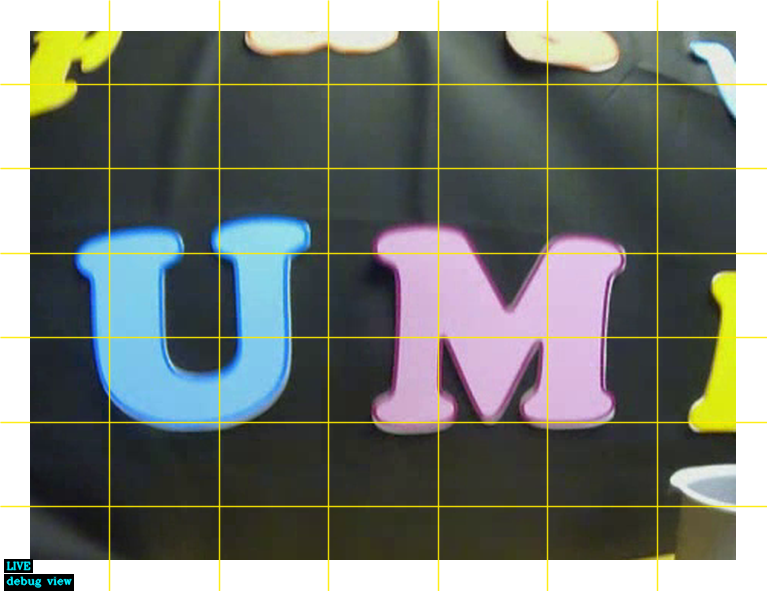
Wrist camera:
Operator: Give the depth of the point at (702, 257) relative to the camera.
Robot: 73.7 centimetres.
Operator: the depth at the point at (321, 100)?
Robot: 76.3 centimetres.
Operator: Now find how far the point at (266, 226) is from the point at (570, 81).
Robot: 60.1 centimetres.
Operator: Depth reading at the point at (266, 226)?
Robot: 73.6 centimetres.
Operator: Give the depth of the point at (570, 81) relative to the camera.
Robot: 76.4 centimetres.
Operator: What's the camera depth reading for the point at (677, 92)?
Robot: 75.9 centimetres.
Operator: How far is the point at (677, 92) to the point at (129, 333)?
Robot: 110.6 centimetres.
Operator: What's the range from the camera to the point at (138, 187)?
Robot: 74.4 centimetres.
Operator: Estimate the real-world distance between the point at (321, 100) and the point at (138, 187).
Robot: 34.0 centimetres.
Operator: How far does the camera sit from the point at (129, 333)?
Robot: 71.7 centimetres.
